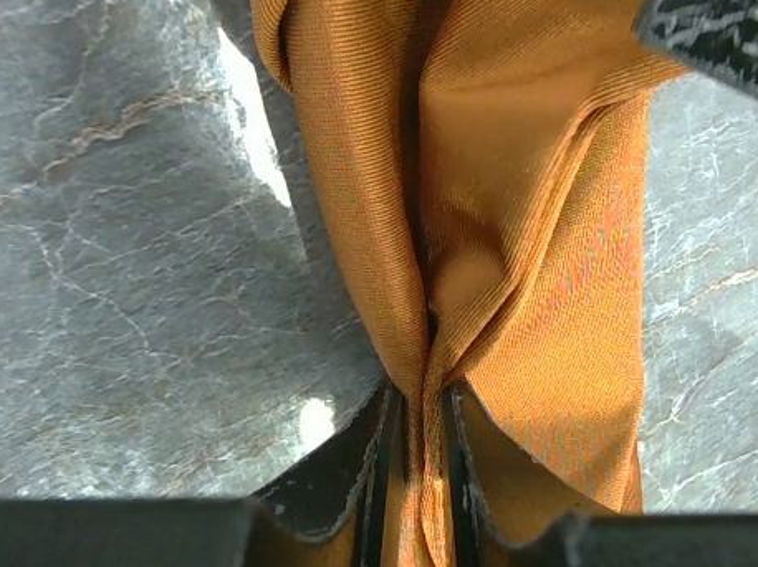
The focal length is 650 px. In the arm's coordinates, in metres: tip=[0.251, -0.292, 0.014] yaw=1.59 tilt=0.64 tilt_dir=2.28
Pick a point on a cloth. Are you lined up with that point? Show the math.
Cloth: at (464, 68)
Where the gripper would land if it went straight down: (407, 373)
Gap right in the image ≈ 0.003 m
Gap up in the image ≈ 0.070 m
Image right, in the arm's axes = (cos(yaw), sin(yaw)) = (cos(1.59), sin(1.59)) = (-0.019, 1.000)
Image up, in the arm's axes = (-sin(yaw), cos(yaw)) = (-1.000, -0.019)
Move = gap right * image right + gap up * image up = 0.003 * (-0.019, 1.000) + 0.070 * (-1.000, -0.019) = (-0.070, 0.002) m
New position = tip + move = (0.251, -0.292) + (-0.070, 0.002) = (0.181, -0.290) m
Length of the move = sqrt((-0.070)^2 + 0.002^2) = 0.070 m
Lined up (within 0.02 m)? 0.070 >= 0.02, so no
